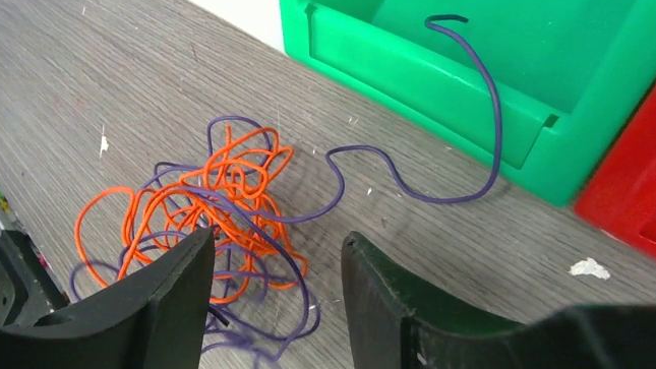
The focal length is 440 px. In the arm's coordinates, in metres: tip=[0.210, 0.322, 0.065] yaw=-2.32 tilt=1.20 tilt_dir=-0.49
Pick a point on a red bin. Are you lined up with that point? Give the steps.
Red bin: at (649, 199)
Going straight down, the gripper lands at: (342, 253)
Offset right in the image ≈ 0.101 m
Offset up in the image ≈ 0.004 m
Image right, in the arm's axes = (cos(yaw), sin(yaw)) = (cos(-2.32), sin(-2.32)) = (-0.681, -0.732)
Image up, in the arm's axes = (-sin(yaw), cos(yaw)) = (0.732, -0.681)
Move = offset right × image right + offset up × image up = 0.101 × (-0.681, -0.732) + 0.004 × (0.732, -0.681) = (-0.066, -0.077) m
New position = tip + move = (0.210, 0.322) + (-0.066, -0.077) = (0.144, 0.245) m
Distance to move = √((-0.066)² + (-0.077)²) = 0.101 m
Lined up (within 0.02 m)? 0.101 ≥ 0.02, so no
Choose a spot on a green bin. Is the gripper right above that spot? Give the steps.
Green bin: at (581, 6)
Going straight down, the gripper lands at: (342, 253)
Offset right in the image ≈ 0.100 m
Offset up in the image ≈ 0.082 m
Image right, in the arm's axes = (cos(yaw), sin(yaw)) = (cos(-2.32), sin(-2.32)) = (-0.681, -0.732)
Image up, in the arm's axes = (-sin(yaw), cos(yaw)) = (0.732, -0.681)
Move = offset right × image right + offset up × image up = 0.100 × (-0.681, -0.732) + 0.082 × (0.732, -0.681) = (-0.008, -0.129) m
New position = tip + move = (0.210, 0.322) + (-0.008, -0.129) = (0.202, 0.193) m
Distance to move = √((-0.008)² + (-0.129)²) = 0.129 m
Lined up (within 0.02 m)? 0.129 ≥ 0.02, so no
